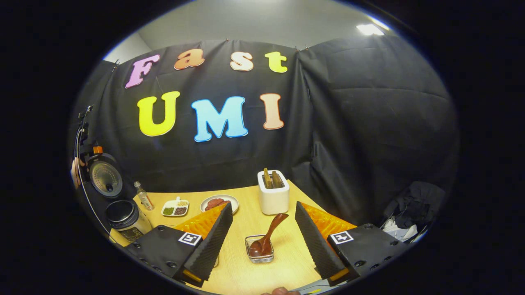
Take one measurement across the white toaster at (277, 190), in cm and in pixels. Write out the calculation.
Real size ≈ 12.1 cm
Opposite edges: (259, 192), (289, 189)
Apparent size = √((289 − 259)² + (192 − 189)²) = 30 px
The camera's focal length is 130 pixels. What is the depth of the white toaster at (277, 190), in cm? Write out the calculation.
Distance = focal length × real size / apparent size = 130 × 12.1 / 30 = 52.4 cm
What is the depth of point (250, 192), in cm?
75.9
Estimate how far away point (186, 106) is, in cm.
72.2
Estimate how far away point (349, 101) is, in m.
0.701
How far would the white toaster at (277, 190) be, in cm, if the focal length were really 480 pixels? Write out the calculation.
Distance = focal length × real size / apparent size = 480 × 12.1 / 30 = 193.6 cm
